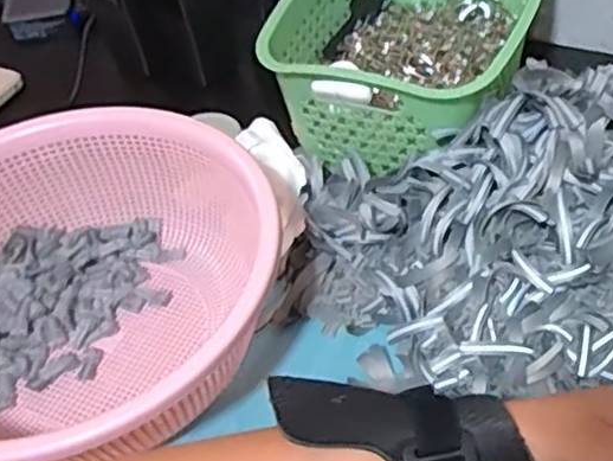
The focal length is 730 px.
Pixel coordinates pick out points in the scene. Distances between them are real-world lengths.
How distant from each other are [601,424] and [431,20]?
45.4 cm

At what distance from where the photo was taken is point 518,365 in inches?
18.52

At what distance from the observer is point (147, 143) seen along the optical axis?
59.1cm

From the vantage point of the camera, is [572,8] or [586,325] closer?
[586,325]

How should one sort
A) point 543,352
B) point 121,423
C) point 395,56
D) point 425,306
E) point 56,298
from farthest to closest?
point 395,56 > point 56,298 > point 425,306 > point 543,352 > point 121,423

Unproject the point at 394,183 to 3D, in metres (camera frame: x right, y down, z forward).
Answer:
(0.069, -0.036, 0.563)

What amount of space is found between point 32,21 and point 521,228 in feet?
1.961

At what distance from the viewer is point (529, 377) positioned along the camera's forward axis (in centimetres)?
46.6

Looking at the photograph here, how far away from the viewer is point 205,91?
76.4 centimetres

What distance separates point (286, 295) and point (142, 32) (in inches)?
13.57

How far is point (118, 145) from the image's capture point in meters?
0.593

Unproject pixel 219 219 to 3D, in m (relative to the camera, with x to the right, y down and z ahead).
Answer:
(-0.067, -0.007, 0.589)

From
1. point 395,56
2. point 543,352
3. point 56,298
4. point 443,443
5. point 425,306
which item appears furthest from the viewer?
point 395,56

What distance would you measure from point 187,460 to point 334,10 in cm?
48.8

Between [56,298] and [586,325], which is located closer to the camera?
[586,325]

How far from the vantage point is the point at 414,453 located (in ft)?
1.091

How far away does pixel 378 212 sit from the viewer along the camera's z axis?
1.832ft

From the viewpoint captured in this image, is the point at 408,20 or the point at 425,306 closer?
the point at 425,306

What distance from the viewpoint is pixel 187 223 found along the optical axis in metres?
0.606

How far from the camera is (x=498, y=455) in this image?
1.097 ft

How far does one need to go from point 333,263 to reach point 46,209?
234 millimetres

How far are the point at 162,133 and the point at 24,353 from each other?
19.3 cm

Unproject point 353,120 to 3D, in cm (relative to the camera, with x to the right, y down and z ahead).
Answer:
(3.7, -8.2, 56.2)
